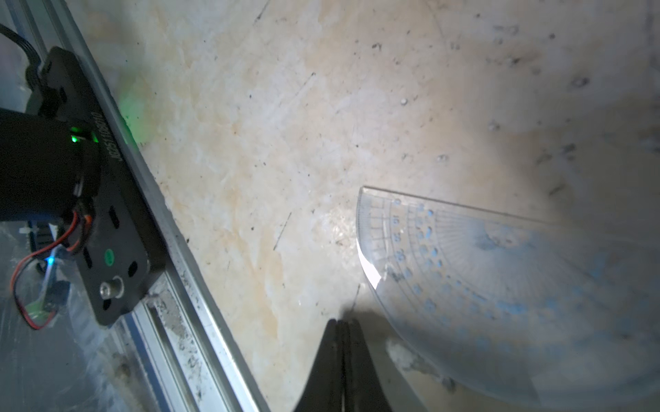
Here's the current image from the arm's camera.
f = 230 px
What's the 3D distance the aluminium rail at (178, 249) to point (511, 137)?
(A) 52.6 cm
(B) 36.3 cm
(C) 17.2 cm
(D) 25.0 cm
C
The aluminium rail at (178, 249) vs point (542, 121), which is nearer the lens?
(A) point (542, 121)
(B) the aluminium rail at (178, 249)
A
What distance separates point (511, 137) from the camera?
(A) 14.7 cm
(B) 7.7 cm
B
Is point (68, 324) or is point (471, 104) the farther one from the camera?
(A) point (68, 324)
(B) point (471, 104)
A
What's the z-distance of point (201, 234) from the camera?
(A) 70.4 cm
(B) 13.3 cm
(C) 23.1 cm
(D) 40.4 cm
B
camera to point (530, 274) distance pls
(A) 4.3 cm
(B) 2.4 cm
(C) 7.5 cm
(D) 1.4 cm
C
